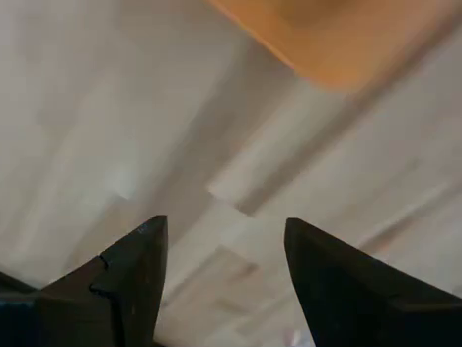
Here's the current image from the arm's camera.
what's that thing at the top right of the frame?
blurry orange object, rounded corner

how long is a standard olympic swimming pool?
An Olympic swimming pool is 50 metres long.

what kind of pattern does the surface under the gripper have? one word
Woodgrain

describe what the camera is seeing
A blurry close view of a pale wood-look surface with an orange object at the top and two dark gripper fingers at the bottom.

If you want to line up with the point at 347,39, is it a left or a right move? Tell me briefly.
right

With 7 inches more along my pointing direction, would I still be short of the point at 347,39?
nope

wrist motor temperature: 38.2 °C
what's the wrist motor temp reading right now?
The wrist motor is at 38.2 °C.

